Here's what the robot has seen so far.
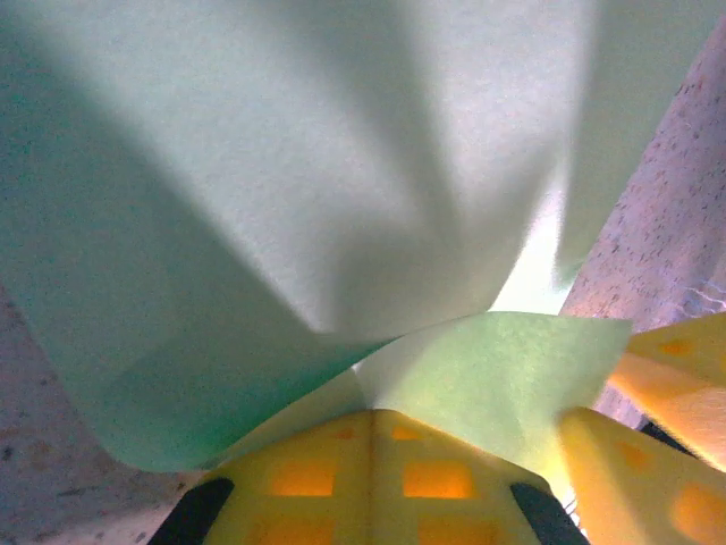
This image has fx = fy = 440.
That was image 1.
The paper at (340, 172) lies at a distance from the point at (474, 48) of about 26mm.
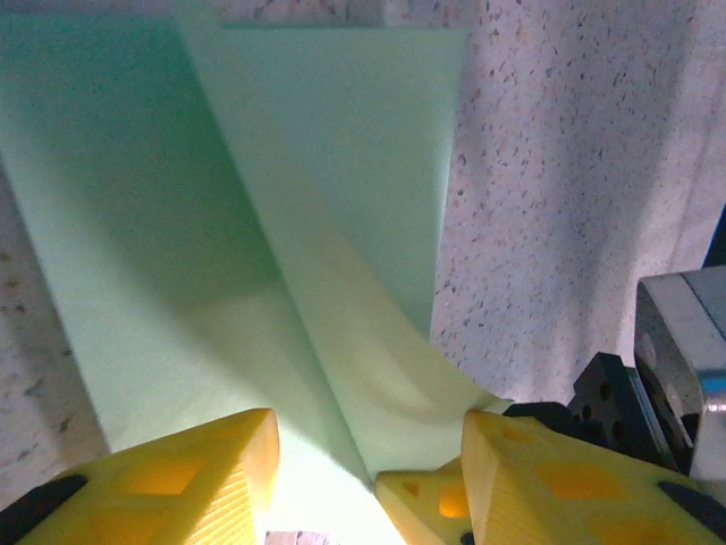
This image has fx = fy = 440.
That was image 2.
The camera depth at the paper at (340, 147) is 104mm.
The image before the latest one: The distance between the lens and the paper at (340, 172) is 58mm.
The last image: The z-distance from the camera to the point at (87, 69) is 67mm.
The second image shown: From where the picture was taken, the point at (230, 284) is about 96mm away.
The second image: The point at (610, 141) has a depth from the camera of 212mm.
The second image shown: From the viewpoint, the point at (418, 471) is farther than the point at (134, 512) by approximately 93mm.
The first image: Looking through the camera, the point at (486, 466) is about 68mm away.
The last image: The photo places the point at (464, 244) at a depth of 154mm.
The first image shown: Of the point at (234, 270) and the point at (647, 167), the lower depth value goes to the point at (234, 270).
